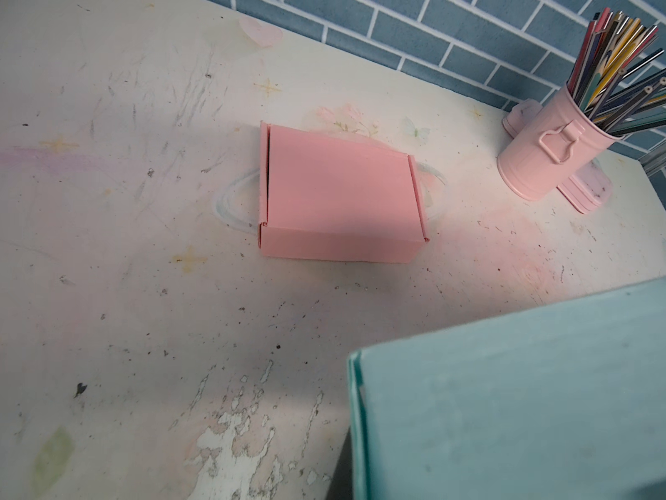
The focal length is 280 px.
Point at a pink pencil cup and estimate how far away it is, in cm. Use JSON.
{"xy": [560, 139], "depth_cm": 34.7}
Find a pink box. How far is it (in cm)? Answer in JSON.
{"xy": [341, 209], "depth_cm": 24.6}
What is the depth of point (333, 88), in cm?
37.0
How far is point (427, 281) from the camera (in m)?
0.302
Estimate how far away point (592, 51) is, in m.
0.292
